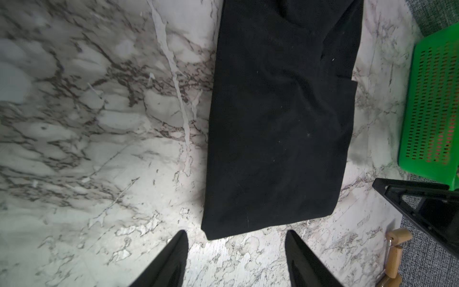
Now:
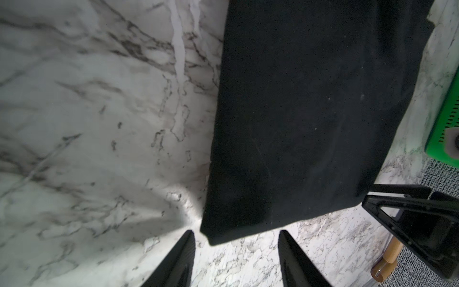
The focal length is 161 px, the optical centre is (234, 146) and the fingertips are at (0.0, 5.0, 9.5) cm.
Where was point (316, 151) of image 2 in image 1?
[276, 175]
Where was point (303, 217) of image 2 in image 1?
[273, 223]
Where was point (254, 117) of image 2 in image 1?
[230, 159]
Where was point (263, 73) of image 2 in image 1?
[232, 134]
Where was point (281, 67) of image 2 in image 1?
[243, 130]
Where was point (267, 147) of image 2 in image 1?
[240, 175]
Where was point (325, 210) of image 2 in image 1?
[294, 218]
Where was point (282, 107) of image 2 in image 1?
[246, 151]
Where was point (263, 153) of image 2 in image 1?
[238, 179]
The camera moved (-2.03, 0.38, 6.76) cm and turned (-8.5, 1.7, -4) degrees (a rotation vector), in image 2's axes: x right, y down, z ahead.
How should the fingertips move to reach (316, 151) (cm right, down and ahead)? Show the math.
Same point in image 1: (276, 175)
Lens distortion: small
Corrected for the turn = (276, 175) rotated by (8.5, -1.7, 4) degrees = (269, 153)
Disparity in x = 269 - 316 = -47 px
Pixels from centre = 269 - 234 = 35 px
Depth = (focal length * move right - pixels from centre * move ahead) / disparity = (161 * (-2.03) - 35 * 6.76) / (-47) = (-326.83 - 236.6) / (-47) = -563.43 / (-47) = 12.0 cm
Right of the camera = (x - centre x) * depth / focal length = (316 - 234) * 12.0 / 161 = 6.1 cm
Down from the camera = (y - centre y) * depth / focal length = (151 - 146) * 12.0 / 161 = 0.4 cm
From the fingertips = (right, down, depth) - fingertips = (6.1, 0.4, 12.0) - (0.0, 5.0, 9.5) = (6.1, -4.6, 2.5) cm
Between the fingers? no
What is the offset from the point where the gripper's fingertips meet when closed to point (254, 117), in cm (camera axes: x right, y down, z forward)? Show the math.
Same point in image 1: (230, 159)
Lens distortion: small
Corrected for the turn = (230, 159) rotated by (8.5, -1.7, 4) degrees = (225, 135)
Disparity in x = 225 - 254 = -29 px
Pixels from centre = 225 - 234 = -9 px
Depth = (focal length * move right - pixels from centre * move ahead) / disparity = (161 * (-2.03) - (-9) * 6.76) / (-29) = (-326.83 - (-60.84)) / (-29) = -265.99 / (-29) = 9.2 cm
Right of the camera ~ 1.2 cm
Down from the camera ~ -1.5 cm
From the fingertips = (right, down, depth) - fingertips = (1.2, -1.5, 9.2) - (0.0, 5.0, 9.5) = (1.2, -6.5, -0.3) cm
Between the fingers? no
